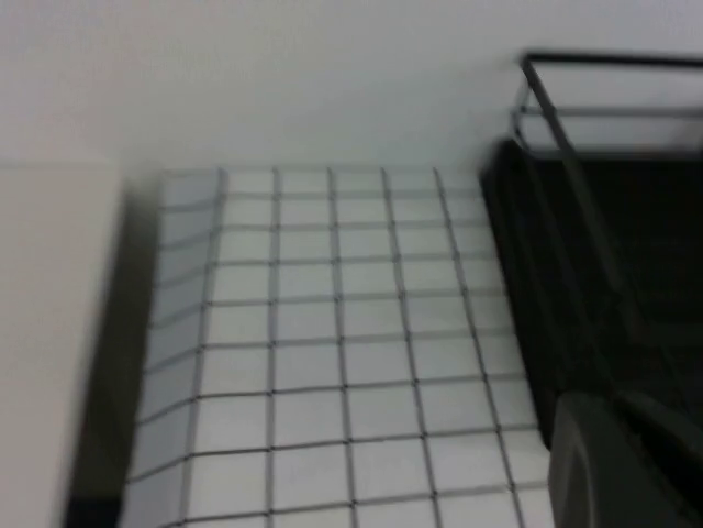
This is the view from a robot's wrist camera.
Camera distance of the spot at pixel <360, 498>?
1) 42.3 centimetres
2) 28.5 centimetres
1
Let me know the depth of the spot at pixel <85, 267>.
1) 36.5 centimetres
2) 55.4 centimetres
2
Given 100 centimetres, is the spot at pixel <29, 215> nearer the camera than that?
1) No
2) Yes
2
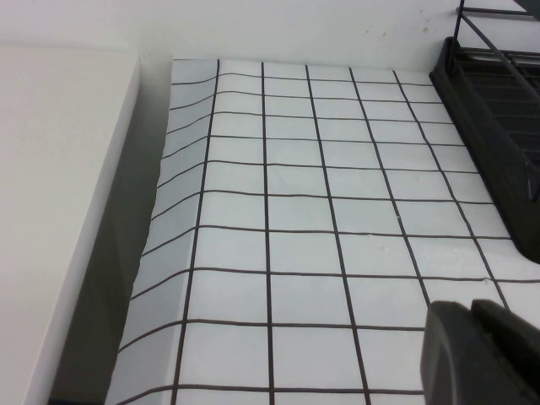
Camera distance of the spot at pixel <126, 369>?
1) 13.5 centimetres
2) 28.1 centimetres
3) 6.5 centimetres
2
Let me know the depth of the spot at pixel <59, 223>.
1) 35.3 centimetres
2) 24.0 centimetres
1
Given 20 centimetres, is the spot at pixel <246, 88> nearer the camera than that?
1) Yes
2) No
2
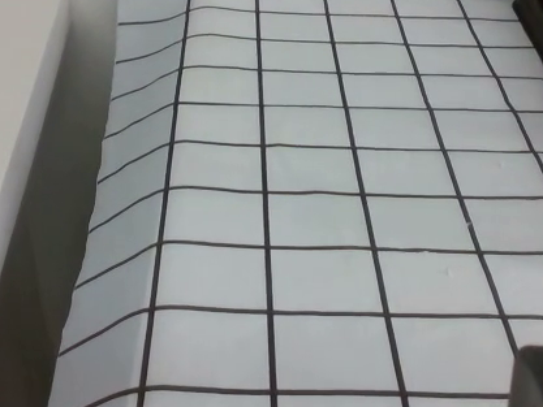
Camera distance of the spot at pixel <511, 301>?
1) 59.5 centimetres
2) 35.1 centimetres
2
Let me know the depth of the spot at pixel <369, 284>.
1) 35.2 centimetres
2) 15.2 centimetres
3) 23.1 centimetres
1
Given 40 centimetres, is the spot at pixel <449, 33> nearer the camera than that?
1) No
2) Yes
1
